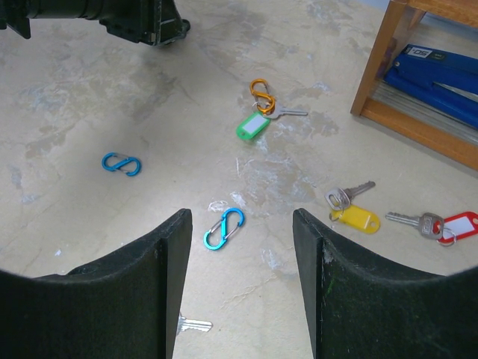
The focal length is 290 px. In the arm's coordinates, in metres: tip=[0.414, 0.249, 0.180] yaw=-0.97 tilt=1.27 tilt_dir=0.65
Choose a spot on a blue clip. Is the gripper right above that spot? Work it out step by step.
Blue clip: at (223, 229)
Where the gripper would land: (267, 255)
Gap right in the image ~ -0.045 m
Gap up in the image ~ 0.027 m
Image right, in the arm's axes = (cos(yaw), sin(yaw)) = (cos(-0.97), sin(-0.97)) = (0.565, -0.825)
Image up, in the arm's axes = (-sin(yaw), cos(yaw)) = (0.825, 0.565)
Move = gap right * image right + gap up * image up = -0.045 * (0.565, -0.825) + 0.027 * (0.825, 0.565) = (-0.003, 0.052) m
Target = tip + move = (0.414, 0.249) + (-0.003, 0.052) = (0.411, 0.301) m
Distance to move = sqrt((-0.003)**2 + 0.052**2) = 0.052 m
Lined up (within 0.02 m)? 0.052 >= 0.02, so no
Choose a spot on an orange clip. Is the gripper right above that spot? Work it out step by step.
Orange clip: at (261, 93)
Where the gripper would land: (267, 255)
Gap right in the image ~ -0.001 m
Gap up in the image ~ 0.190 m
Image right, in the arm's axes = (cos(yaw), sin(yaw)) = (cos(-0.97), sin(-0.97)) = (0.565, -0.825)
Image up, in the arm's axes = (-sin(yaw), cos(yaw)) = (0.825, 0.565)
Move = gap right * image right + gap up * image up = -0.001 * (0.565, -0.825) + 0.190 * (0.825, 0.565) = (0.156, 0.108) m
Target = tip + move = (0.414, 0.249) + (0.156, 0.108) = (0.570, 0.357) m
Distance to move = sqrt(0.156**2 + 0.108**2) = 0.190 m
Lined up (within 0.02 m)? 0.190 >= 0.02, so no
